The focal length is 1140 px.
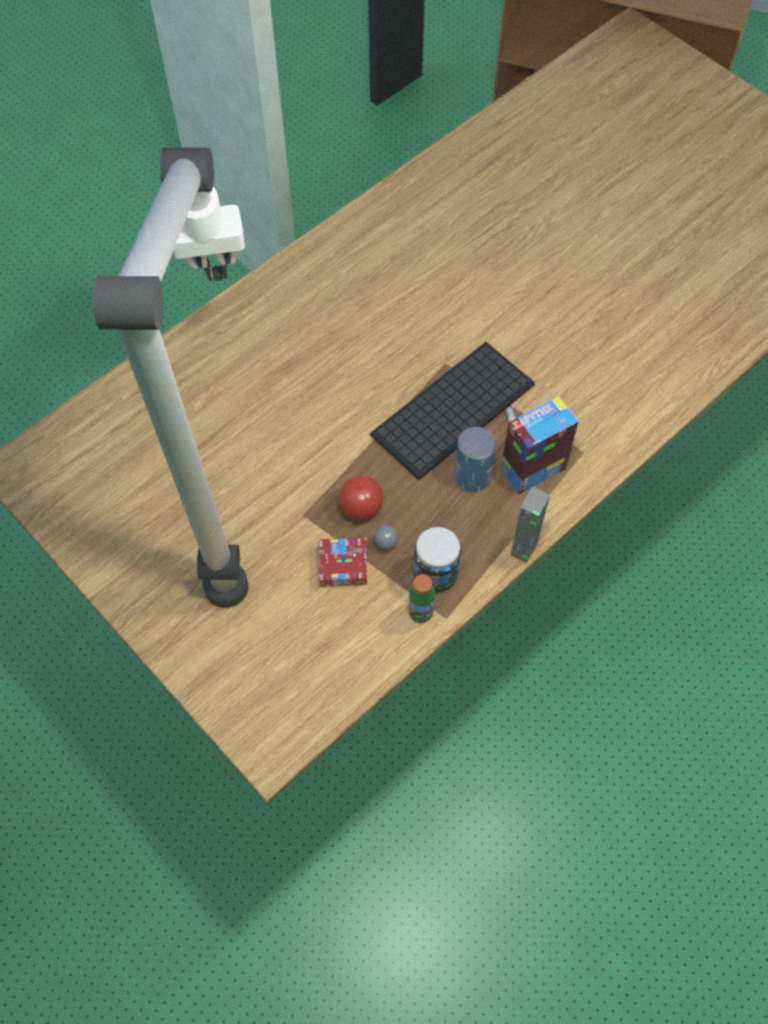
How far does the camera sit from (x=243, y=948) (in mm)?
2459

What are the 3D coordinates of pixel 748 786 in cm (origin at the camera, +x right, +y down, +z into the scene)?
(83.8, 63.1, 262.0)

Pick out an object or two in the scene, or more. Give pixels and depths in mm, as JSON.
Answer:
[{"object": "keyboard", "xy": [451, 409], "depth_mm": 2098}, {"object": "bottle", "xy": [421, 599], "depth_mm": 1837}]

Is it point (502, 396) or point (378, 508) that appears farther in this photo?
point (502, 396)

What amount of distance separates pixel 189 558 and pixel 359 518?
303 mm

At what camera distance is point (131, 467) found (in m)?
2.062

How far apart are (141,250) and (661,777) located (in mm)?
1871

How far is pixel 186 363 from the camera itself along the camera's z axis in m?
2.168

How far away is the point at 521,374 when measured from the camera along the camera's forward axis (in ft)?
7.008

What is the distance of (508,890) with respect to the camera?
251.4 centimetres

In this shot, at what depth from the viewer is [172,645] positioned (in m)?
1.901

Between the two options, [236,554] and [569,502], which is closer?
[236,554]

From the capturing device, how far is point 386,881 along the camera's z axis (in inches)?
99.35

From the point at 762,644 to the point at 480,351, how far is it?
1.153m

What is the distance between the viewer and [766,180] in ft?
7.811

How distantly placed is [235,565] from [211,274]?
0.463 m

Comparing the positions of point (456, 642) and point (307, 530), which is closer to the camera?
point (307, 530)

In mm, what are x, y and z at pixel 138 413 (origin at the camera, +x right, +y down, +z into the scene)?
(-456, -183, 2116)
